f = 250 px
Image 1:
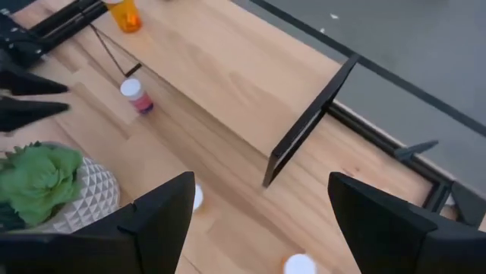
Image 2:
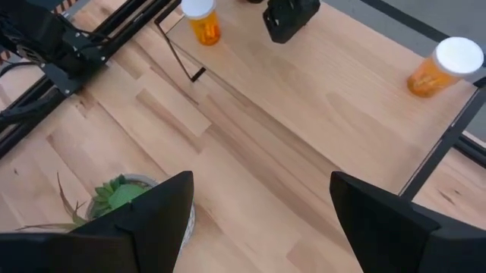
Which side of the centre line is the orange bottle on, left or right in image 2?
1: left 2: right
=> 2: right
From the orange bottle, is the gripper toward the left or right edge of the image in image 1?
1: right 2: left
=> 1: right
